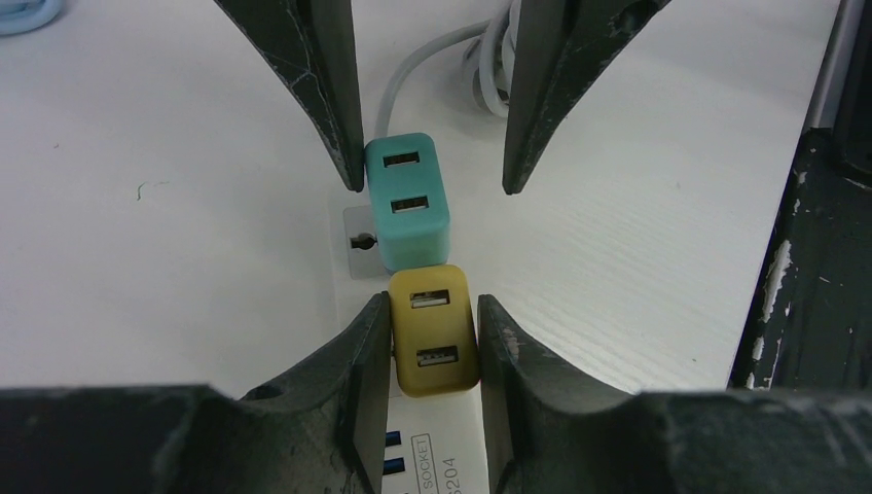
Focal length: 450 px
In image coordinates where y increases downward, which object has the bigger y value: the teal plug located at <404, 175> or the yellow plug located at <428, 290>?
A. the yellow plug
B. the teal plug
A. the yellow plug
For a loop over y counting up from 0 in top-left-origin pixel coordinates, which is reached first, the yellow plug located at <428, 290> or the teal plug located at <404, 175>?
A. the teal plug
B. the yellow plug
A. the teal plug
